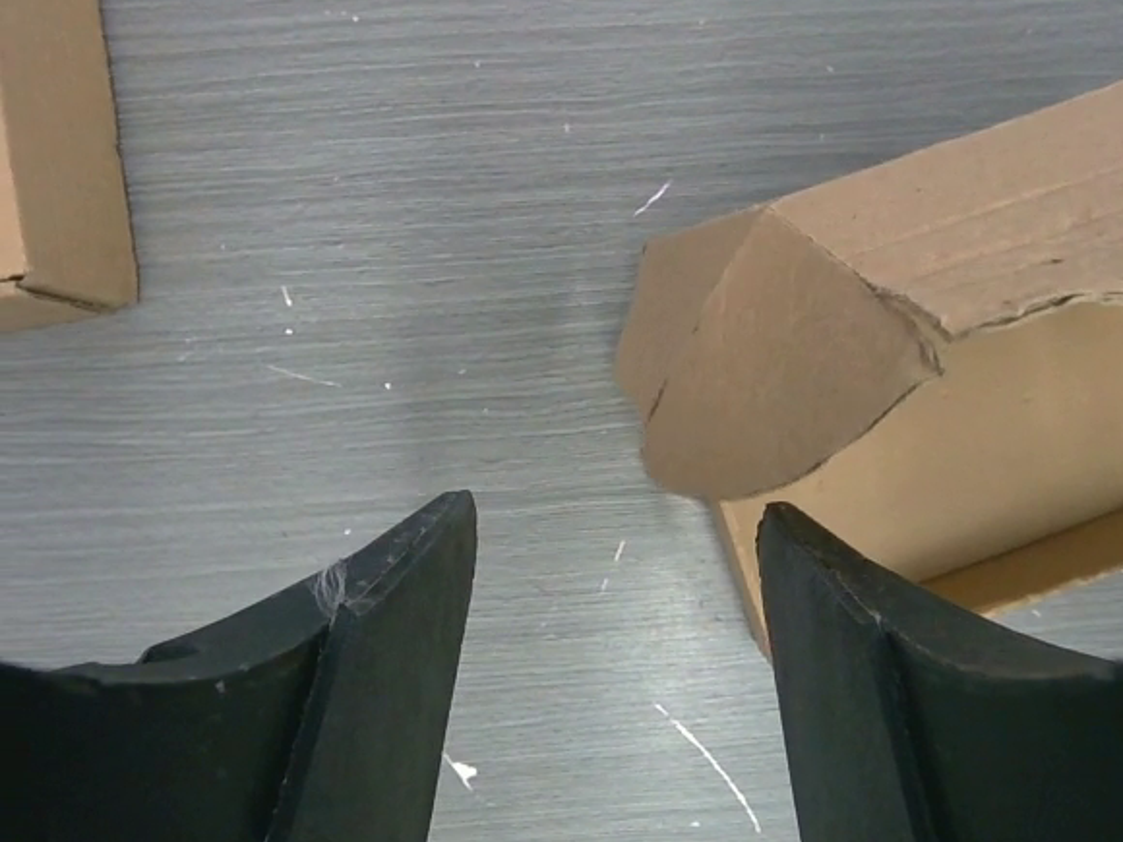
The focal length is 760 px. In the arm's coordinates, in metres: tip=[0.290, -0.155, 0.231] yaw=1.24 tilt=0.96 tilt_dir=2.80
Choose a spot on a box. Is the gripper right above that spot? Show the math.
Box: at (1034, 450)
Spot straight below the gripper: (601, 492)
Gap right in the picture ≈ 0.213 m
Gap up in the picture ≈ 0.023 m
Picture right, in the arm's axes = (cos(yaw), sin(yaw)) = (cos(1.24), sin(1.24)) = (0.325, 0.946)
Picture up, in the arm's axes = (-sin(yaw), cos(yaw)) = (-0.946, 0.325)
Move = gap right * picture right + gap up * picture up = 0.213 * (0.325, 0.946) + 0.023 * (-0.946, 0.325) = (0.047, 0.209) m
Target = tip + move = (0.290, -0.155) + (0.047, 0.209) = (0.337, 0.054) m
Distance to move = sqrt(0.047^2 + 0.209^2) = 0.214 m
Lined up (within 0.02 m)? 0.214 >= 0.02, so no
